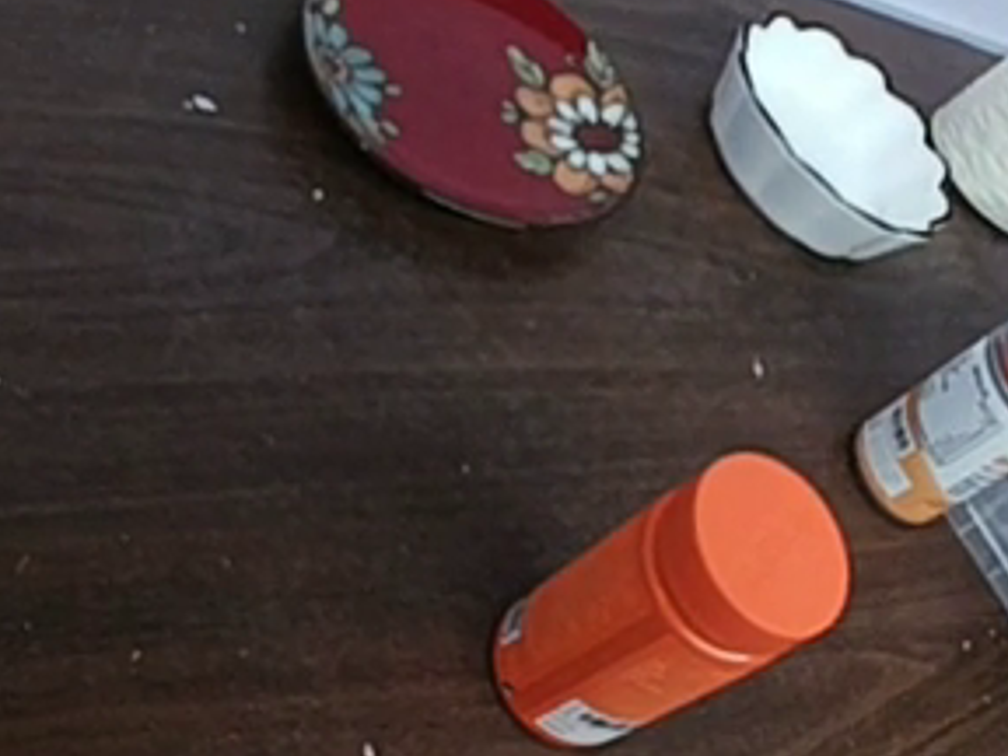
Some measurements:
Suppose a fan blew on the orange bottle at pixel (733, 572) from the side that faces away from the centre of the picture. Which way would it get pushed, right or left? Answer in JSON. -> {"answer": "left"}
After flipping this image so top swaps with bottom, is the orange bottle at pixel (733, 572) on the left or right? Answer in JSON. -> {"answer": "right"}
